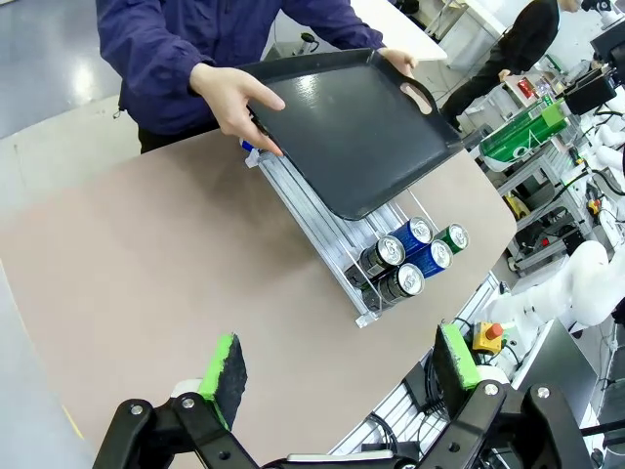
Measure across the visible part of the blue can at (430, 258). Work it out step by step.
Physical size ~ 4.6 cm
Endpoints: (423, 248), (439, 271)
Size in pixels = sqrt((439 - 423)**2 + (271 - 248)**2) = 28 px
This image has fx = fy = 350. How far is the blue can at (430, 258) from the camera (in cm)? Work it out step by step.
Distance = focal length * physical size / size in pixels = 350 * 4.6 / 28 = 57.5 cm
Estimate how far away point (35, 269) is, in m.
0.421
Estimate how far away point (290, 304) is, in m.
0.577
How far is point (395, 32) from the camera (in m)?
1.276
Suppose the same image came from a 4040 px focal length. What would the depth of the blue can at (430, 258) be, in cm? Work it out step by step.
Distance = focal length * physical size / size in pixels = 4040 * 4.6 / 28 = 663.7 cm
